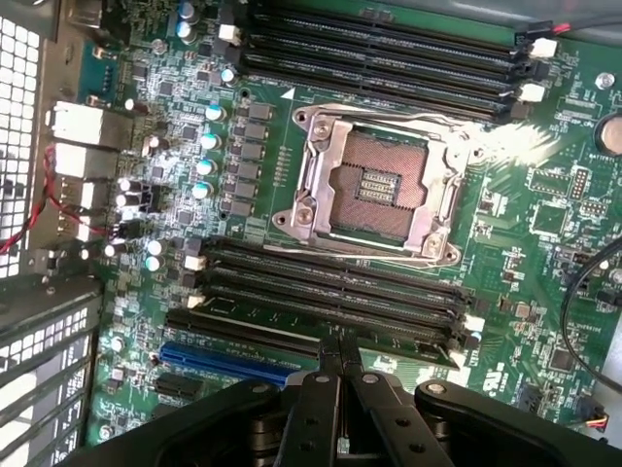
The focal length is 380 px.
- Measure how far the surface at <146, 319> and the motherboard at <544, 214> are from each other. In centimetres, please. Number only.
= 22.8
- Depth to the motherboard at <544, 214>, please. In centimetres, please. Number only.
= 19.8
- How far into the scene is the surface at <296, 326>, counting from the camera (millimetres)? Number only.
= 194
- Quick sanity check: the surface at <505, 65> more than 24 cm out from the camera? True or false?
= false
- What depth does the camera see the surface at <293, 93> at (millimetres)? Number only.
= 200
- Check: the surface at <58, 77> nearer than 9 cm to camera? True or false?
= false
